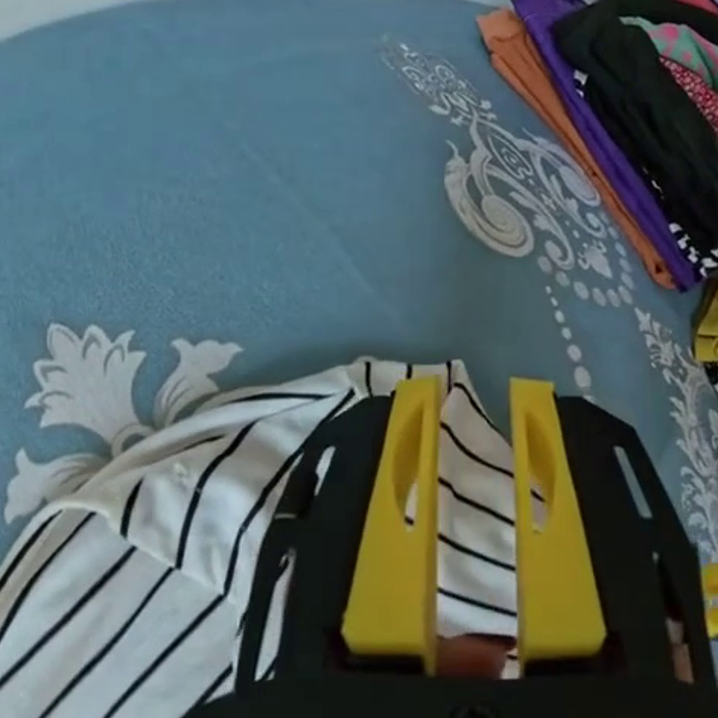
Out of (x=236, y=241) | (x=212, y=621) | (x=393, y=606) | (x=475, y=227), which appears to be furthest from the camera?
(x=475, y=227)

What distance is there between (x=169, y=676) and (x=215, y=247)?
272 millimetres

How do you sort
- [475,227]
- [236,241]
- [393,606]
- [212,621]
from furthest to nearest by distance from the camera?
1. [475,227]
2. [236,241]
3. [212,621]
4. [393,606]

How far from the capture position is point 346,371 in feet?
0.965

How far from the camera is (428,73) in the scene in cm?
49.7

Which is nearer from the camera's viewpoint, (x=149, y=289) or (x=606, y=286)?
(x=149, y=289)

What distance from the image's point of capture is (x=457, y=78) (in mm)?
519

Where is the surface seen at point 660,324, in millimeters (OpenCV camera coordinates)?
(409, -57, 486)

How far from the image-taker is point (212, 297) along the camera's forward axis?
11.39 inches

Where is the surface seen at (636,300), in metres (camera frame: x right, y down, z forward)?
(0.361, -0.086, 0.481)

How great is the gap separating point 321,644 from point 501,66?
75.0 cm

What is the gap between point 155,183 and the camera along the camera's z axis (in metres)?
0.304

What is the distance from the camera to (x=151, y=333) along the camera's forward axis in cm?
26.5

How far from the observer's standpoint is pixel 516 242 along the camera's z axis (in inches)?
16.84

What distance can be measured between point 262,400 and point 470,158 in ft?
1.196

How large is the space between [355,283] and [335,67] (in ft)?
0.940

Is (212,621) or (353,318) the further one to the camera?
(353,318)

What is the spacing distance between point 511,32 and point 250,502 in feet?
2.437

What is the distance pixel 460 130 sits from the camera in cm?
47.0

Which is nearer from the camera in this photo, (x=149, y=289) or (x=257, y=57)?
(x=149, y=289)

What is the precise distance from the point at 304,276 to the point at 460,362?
139 millimetres

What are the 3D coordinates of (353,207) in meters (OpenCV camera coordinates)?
(-0.009, -0.130, 0.364)

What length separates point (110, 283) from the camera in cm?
26.6
